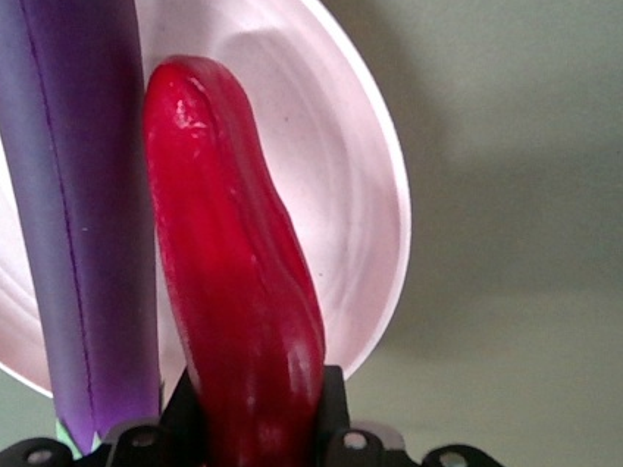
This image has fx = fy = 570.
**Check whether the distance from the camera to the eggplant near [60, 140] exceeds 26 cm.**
No.

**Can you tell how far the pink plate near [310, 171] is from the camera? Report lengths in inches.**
Approximately 7 in.

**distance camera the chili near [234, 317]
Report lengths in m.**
Close to 0.12 m.

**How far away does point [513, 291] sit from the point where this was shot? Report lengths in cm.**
Depth: 19 cm.

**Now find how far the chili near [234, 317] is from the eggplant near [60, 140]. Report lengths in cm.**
Around 6 cm, point to point.

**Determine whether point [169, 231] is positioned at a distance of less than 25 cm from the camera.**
Yes.

